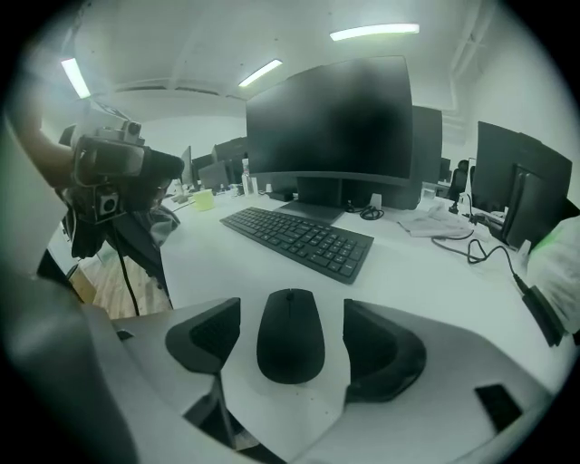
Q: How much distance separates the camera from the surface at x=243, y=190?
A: ~82.7 cm.
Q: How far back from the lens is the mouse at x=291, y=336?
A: ~10.1 cm.
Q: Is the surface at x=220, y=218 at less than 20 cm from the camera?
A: No.
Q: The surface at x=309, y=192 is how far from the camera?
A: ~48.8 cm.
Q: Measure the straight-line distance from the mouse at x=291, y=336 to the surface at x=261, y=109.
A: ~60.8 cm.
